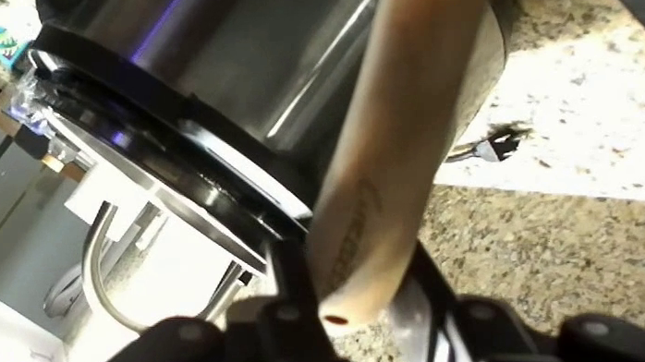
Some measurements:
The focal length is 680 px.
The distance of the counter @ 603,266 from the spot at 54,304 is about 1.878 m.
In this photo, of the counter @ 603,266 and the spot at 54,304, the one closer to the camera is the counter @ 603,266.
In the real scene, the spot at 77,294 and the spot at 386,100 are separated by 2.073 m, point to point.
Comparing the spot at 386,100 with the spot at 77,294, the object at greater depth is the spot at 77,294.
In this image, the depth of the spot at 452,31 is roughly 0.143 m.
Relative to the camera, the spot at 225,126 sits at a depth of 0.272 m.
